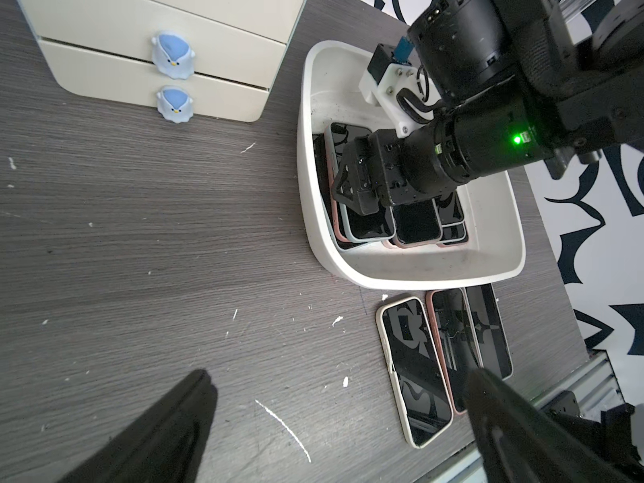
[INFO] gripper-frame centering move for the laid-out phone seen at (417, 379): right by 10 centimeters / down by 21 centimeters
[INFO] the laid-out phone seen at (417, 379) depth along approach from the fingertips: 16 centimeters
